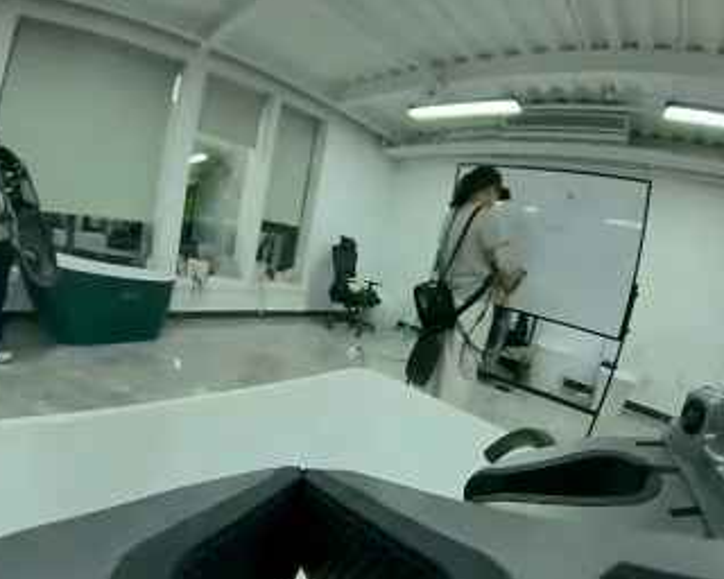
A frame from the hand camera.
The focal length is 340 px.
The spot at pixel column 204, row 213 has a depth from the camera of 126.0 in.
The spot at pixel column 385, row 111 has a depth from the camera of 162.3 in.
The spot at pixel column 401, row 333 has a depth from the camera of 180.7 in.
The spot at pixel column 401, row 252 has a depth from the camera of 195.2 in.
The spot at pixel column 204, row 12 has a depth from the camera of 89.4 in.
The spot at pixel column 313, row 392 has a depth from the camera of 39.3 in.
